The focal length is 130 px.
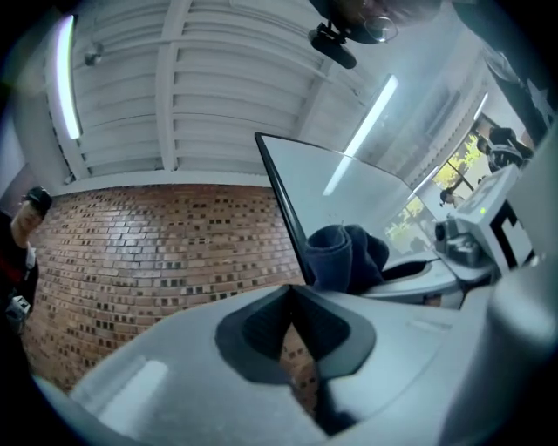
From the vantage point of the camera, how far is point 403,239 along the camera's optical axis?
27.4 centimetres

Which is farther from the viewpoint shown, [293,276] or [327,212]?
[293,276]

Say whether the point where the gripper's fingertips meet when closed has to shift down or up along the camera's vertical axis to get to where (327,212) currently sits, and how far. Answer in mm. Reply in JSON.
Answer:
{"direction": "up", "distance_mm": 70}

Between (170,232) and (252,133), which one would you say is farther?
(252,133)

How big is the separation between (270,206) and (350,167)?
931 mm

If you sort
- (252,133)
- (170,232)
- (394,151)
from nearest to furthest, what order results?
(170,232) < (252,133) < (394,151)

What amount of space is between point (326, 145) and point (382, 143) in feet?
3.645

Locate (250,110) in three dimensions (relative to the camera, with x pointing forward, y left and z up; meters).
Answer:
(1.049, 0.334, 1.109)

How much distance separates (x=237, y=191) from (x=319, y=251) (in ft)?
4.221

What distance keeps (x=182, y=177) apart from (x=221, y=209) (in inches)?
24.26

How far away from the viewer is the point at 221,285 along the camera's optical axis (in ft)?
2.412

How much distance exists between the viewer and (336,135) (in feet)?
4.871

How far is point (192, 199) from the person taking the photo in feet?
3.283

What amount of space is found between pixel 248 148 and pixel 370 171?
1.334 metres

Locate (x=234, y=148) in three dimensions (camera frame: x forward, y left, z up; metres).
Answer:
(1.328, 0.560, 0.837)

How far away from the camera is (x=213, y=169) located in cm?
144.0

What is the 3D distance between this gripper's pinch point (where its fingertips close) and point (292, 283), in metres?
0.893

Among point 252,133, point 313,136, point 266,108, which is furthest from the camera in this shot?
point 313,136

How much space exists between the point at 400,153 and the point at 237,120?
2.994 meters

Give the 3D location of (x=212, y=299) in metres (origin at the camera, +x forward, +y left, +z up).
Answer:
(0.668, 0.433, -0.463)

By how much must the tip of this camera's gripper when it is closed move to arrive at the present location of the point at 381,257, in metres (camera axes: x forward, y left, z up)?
(0.008, -0.094, 0.016)

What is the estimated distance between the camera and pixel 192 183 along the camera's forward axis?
1.093m

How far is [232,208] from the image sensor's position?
110.1 centimetres

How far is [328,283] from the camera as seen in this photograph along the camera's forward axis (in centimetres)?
9.4

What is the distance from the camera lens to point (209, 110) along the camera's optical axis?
922mm

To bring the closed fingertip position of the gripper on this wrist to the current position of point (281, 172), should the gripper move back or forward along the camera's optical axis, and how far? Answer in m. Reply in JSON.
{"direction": "forward", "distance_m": 0.155}
